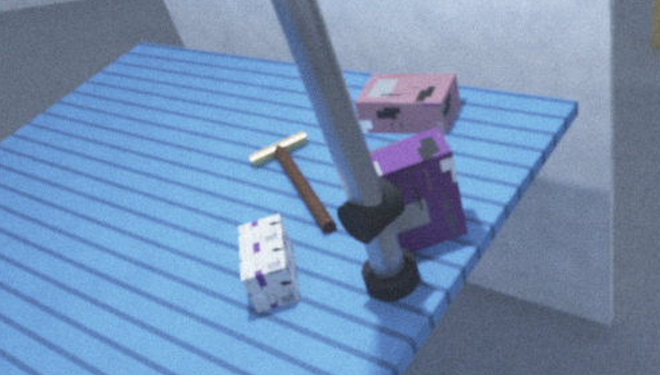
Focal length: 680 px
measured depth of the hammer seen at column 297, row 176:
117.8 centimeters
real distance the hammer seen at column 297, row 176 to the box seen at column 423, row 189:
31.0 centimeters
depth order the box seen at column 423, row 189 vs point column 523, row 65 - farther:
Point column 523, row 65
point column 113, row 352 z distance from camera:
100.5 centimeters
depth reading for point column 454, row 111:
122.1 centimeters
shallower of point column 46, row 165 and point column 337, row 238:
Point column 337, row 238
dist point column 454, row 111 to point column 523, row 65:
23.0 centimeters
